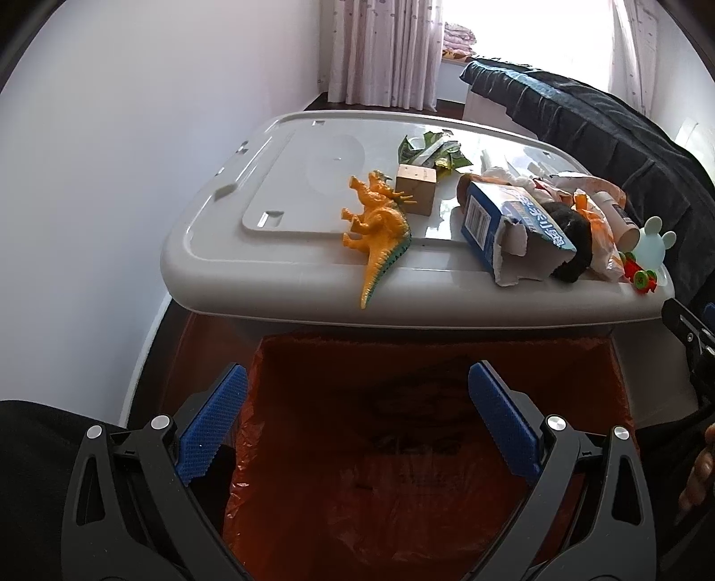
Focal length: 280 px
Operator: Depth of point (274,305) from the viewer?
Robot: roughly 0.180 m
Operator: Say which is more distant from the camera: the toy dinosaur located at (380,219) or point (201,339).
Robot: point (201,339)
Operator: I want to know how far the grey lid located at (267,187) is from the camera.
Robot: roughly 0.268 m
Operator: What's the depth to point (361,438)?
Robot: roughly 0.382 m
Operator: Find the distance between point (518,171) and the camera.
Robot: roughly 0.334 m
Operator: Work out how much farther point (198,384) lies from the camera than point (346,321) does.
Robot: roughly 0.292 m
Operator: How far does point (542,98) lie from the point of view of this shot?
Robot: roughly 0.530 m
